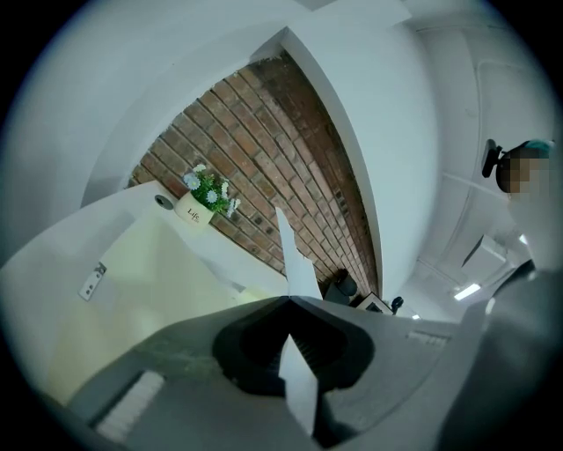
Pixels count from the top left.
Along the viewing direction, how far away is pixel (240, 289)? In cm, please. Digits only.
35.9
Pixel (233, 136) to pixel (215, 195), how far? In cm, please. Digits only.
23.4
Pixel (183, 193) to pixel (347, 138), how far? In cm, please. Digits only.
68.6
Which is the more faraway one, pixel (314, 182) or pixel (215, 195)?
pixel (314, 182)
Tell me how far into the scene pixel (383, 217) sits, measured from the camera. In cm, please. Digits only.
72.9
Work out whether pixel (347, 138) or pixel (233, 136) is the more distant one.
pixel (347, 138)
Between pixel (314, 182) and pixel (240, 289), how far is it? In cm, please. Digits only.
54.3
Could you estimate how far pixel (183, 193) is from the camera? In cm, please. Digits only.
40.9
